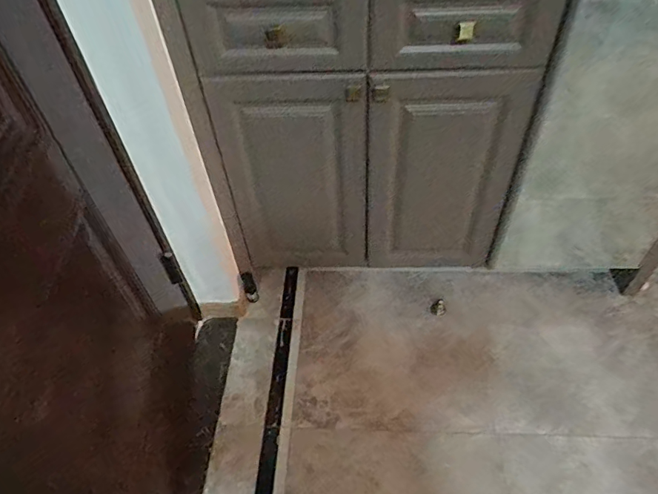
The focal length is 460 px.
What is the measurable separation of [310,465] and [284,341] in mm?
407

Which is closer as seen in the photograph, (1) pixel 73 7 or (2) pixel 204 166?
(1) pixel 73 7

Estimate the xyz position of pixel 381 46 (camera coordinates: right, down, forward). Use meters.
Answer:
(0.116, -0.439, 1.004)

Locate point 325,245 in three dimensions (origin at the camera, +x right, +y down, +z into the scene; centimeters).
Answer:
(-1.1, -0.6, 150.9)

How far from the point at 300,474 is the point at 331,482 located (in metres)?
0.089

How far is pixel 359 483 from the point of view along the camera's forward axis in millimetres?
1252

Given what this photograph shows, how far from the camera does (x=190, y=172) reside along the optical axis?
1238mm

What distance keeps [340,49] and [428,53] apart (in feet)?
0.788

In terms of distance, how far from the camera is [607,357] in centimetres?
152.9

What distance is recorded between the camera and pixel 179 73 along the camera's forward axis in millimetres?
1054

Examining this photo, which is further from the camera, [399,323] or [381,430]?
[399,323]

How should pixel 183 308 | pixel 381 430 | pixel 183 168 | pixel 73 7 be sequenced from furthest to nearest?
pixel 183 308
pixel 381 430
pixel 183 168
pixel 73 7

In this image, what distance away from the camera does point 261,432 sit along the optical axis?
1.353 metres

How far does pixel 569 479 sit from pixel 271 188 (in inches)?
45.82

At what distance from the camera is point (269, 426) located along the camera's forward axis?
1.367 meters

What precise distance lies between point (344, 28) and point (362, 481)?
114.4 cm

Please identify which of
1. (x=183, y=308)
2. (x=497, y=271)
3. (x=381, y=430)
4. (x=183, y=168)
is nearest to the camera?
(x=183, y=168)

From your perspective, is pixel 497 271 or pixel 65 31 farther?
pixel 497 271

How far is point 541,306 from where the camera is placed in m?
1.587

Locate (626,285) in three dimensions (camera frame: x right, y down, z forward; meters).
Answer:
(1.152, 0.151, 1.774)

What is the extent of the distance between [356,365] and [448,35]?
3.299 ft

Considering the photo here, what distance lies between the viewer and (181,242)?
1400 mm

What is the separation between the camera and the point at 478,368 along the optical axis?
1.494 m
